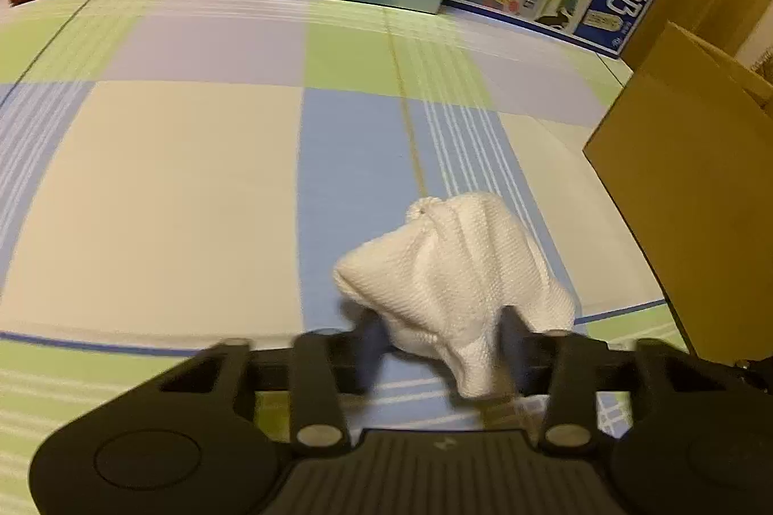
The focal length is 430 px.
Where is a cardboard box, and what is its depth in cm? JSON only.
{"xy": [763, 247], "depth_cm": 18.7}
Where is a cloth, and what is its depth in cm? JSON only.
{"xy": [438, 277], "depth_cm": 14.0}
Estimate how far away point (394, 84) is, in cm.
29.8
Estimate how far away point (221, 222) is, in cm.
17.8
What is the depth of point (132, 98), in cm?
20.0
